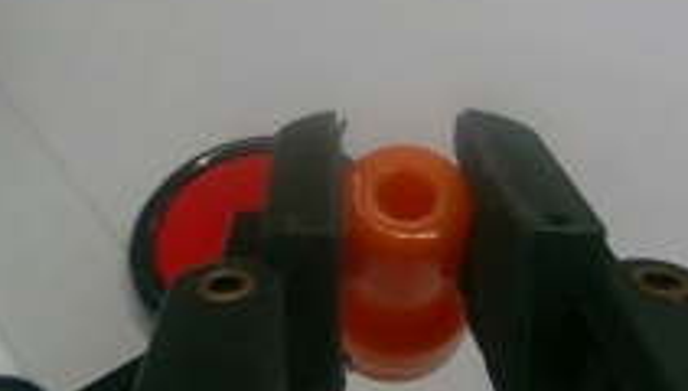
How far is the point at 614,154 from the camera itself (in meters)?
0.215

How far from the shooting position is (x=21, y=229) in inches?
8.14

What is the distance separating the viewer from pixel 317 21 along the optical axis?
0.265 metres

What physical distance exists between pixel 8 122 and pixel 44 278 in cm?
7.1

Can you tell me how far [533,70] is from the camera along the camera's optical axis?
242 mm

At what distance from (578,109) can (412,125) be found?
0.054m

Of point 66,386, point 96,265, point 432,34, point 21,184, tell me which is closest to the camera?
point 66,386

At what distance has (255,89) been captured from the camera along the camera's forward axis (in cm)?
24.2

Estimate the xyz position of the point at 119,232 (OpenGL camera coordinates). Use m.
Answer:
(-0.064, -0.010, -0.204)

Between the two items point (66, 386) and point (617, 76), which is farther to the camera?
point (617, 76)

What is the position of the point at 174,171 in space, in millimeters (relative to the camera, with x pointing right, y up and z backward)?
(-48, 7, -201)

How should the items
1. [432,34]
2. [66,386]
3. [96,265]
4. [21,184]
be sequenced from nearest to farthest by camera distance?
1. [66,386]
2. [96,265]
3. [21,184]
4. [432,34]

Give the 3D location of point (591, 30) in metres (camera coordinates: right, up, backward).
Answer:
(0.090, 0.060, -0.254)

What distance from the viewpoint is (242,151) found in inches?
8.06

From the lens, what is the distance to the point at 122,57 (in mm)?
257

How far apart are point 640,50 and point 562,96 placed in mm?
39

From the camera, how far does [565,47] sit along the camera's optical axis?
0.249 metres

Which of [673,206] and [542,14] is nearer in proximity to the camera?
[673,206]

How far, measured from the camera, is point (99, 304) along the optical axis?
189mm

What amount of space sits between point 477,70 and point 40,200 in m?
0.148

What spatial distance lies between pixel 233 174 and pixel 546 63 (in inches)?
4.60

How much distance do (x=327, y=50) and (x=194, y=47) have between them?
0.164 ft
